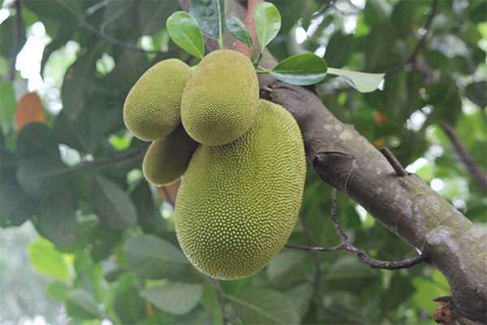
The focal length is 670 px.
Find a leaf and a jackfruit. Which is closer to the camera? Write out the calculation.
Leaf: at (79, 81), depth: about 165.7 cm
Jackfruit: at (243, 197), depth: about 111.8 cm
Comparison: 111.8 < 165.7
Answer: jackfruit
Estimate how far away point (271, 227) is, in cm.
111.3
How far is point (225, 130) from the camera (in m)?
1.109
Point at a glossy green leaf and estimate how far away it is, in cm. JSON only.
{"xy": [154, 257], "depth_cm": 154.9}
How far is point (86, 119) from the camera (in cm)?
169.1
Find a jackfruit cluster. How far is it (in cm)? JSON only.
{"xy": [221, 160], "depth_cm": 115.6}
